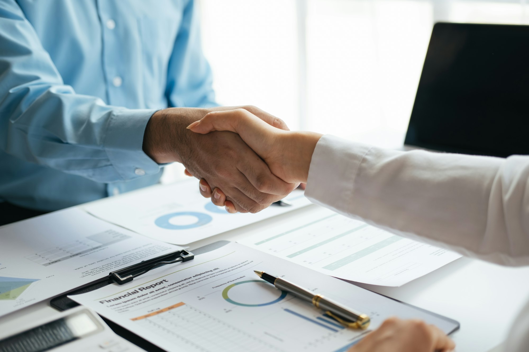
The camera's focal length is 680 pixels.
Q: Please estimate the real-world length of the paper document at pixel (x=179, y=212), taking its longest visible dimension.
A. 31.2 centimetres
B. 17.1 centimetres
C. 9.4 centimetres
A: A
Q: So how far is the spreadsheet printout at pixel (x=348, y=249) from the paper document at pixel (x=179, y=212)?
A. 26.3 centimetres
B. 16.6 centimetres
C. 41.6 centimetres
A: A
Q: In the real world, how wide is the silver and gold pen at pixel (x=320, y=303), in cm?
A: 1.1 centimetres.
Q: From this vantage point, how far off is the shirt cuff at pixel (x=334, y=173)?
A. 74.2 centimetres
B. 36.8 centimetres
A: A
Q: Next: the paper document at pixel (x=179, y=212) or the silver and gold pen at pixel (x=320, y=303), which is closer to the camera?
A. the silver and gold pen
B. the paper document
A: A
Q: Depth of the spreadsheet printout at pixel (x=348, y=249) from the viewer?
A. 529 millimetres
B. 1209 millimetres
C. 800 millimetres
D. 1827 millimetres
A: C
